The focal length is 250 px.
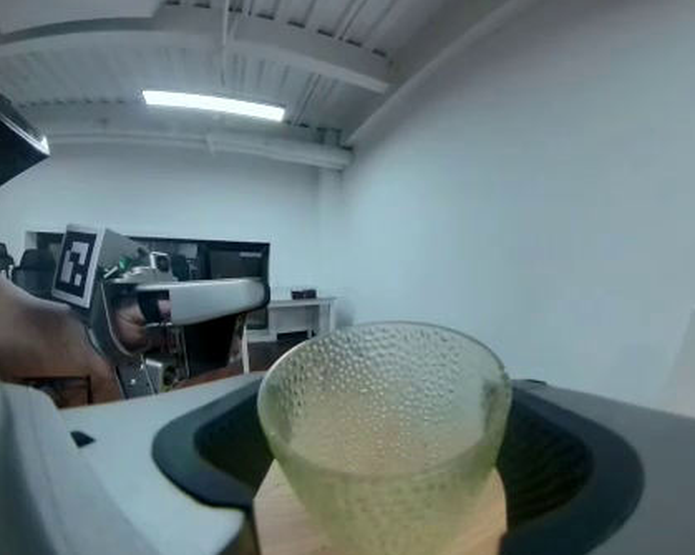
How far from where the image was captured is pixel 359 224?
2.501 meters

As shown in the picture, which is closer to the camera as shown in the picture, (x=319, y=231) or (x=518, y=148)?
(x=518, y=148)

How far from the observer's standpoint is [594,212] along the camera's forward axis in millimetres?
639

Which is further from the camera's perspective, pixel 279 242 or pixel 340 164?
pixel 279 242

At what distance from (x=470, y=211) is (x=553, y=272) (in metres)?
0.552

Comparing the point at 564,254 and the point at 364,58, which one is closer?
the point at 564,254

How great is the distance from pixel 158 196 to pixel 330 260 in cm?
232.5

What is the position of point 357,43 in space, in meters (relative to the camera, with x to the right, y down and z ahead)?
(0.019, -1.827, 1.507)

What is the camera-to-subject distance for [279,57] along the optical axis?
4.560 feet

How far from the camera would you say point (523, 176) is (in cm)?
90.3

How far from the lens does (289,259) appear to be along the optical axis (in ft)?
10.930

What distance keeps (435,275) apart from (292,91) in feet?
7.756

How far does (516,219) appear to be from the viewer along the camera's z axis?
96.2cm

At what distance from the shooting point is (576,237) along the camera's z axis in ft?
2.355

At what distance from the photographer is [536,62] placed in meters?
0.696

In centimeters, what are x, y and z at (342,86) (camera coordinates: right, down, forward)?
(-10.0, -189.6, 212.4)

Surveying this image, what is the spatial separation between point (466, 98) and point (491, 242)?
0.869 meters
